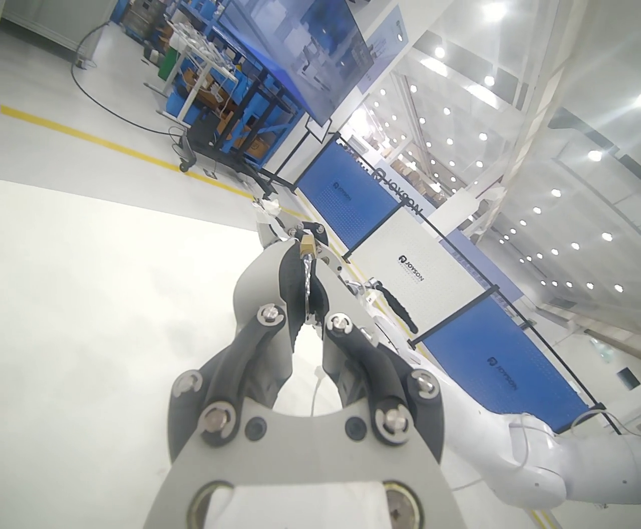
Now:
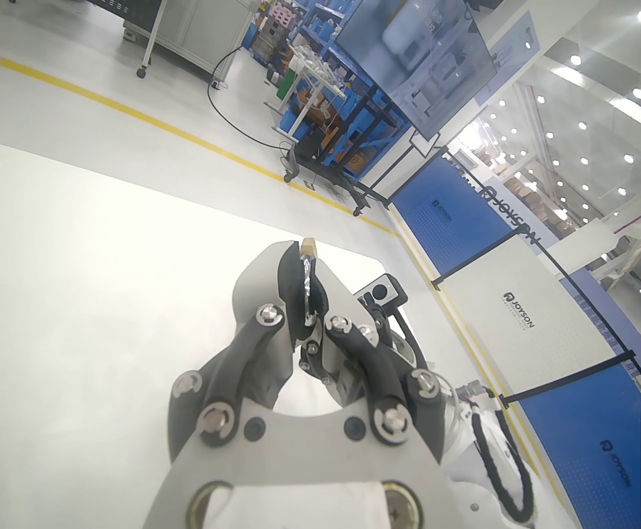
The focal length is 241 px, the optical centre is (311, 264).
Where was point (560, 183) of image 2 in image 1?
[433, 162]
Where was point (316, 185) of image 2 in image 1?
[218, 173]
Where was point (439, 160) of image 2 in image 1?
[334, 145]
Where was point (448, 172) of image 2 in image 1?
[343, 157]
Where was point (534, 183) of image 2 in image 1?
[413, 163]
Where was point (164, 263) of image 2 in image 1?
[48, 262]
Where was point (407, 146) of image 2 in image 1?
[304, 132]
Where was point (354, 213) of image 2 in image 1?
[262, 200]
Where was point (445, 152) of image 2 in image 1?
[339, 138]
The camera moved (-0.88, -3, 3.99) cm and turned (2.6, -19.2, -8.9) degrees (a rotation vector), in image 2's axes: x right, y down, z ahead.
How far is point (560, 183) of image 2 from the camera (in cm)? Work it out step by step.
Match in image 1: (433, 162)
Lens distortion: too large to triangulate
Depth ≈ 405.6 cm
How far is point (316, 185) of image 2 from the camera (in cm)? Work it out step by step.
Match in image 1: (218, 173)
Lens distortion: small
Without the rotation = (218, 173) rotated by (-2.6, 19.2, 8.9) degrees = (316, 184)
Disparity in y = 184 - 185 = -1 px, too small to triangulate
Depth ≈ 267.6 cm
